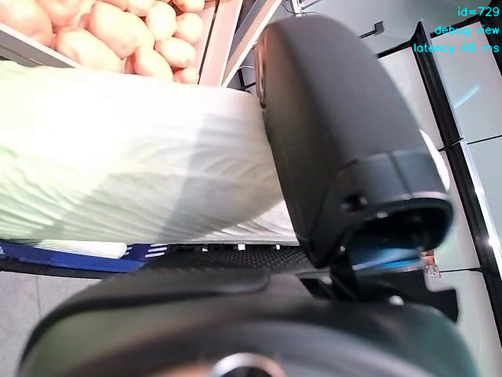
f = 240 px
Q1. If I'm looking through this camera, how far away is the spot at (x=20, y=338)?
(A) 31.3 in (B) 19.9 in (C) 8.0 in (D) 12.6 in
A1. B

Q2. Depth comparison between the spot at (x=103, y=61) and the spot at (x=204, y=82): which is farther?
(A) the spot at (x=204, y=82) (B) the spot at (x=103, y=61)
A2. A

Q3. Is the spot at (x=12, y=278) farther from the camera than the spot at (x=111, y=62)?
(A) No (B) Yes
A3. B

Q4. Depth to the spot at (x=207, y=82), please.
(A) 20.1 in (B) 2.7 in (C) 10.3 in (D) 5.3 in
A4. A

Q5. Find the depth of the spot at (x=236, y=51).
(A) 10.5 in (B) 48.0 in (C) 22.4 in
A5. C

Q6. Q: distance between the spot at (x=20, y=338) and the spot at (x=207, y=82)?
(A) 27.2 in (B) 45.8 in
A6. A

